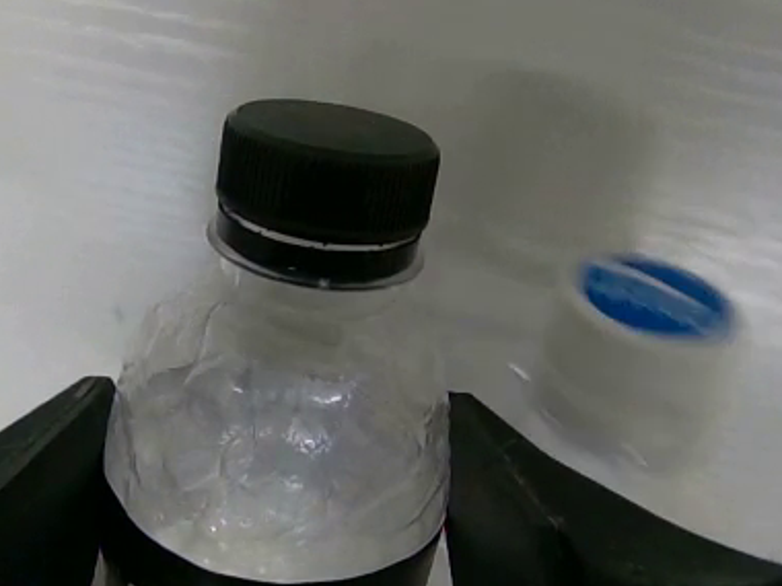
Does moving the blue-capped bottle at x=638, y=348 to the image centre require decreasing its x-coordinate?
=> yes
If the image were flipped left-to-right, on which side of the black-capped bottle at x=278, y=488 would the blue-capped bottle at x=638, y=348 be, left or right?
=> left
